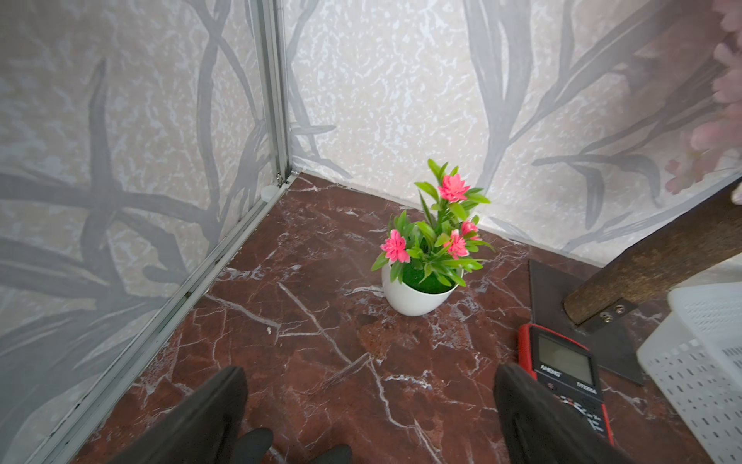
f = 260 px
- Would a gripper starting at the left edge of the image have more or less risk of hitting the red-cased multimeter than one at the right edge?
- Less
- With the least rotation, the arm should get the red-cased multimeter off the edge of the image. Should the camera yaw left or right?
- Left
